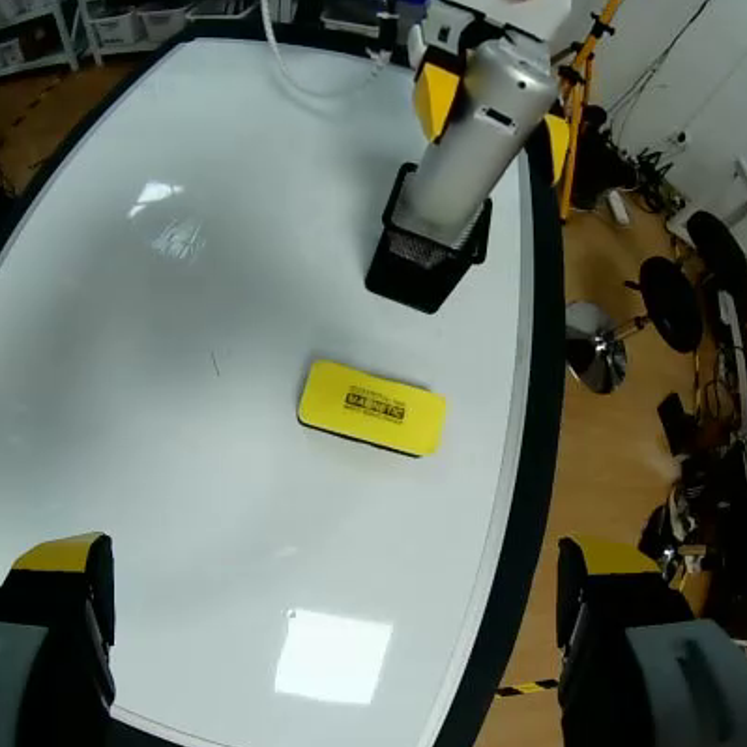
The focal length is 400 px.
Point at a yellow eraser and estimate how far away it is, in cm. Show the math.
Location: (356, 405)
Edge pixels: (305, 389), (440, 429)
Apparent size = √((440 − 305)² + (429 − 389)²) = 141 px
Real size ≈ 10.7 cm
Depth = focal length × real size ÷ apparent size = 400 × 10.7 ÷ 141 = 30.4 cm
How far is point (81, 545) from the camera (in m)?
0.074
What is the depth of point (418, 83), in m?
0.170
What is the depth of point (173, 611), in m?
0.253
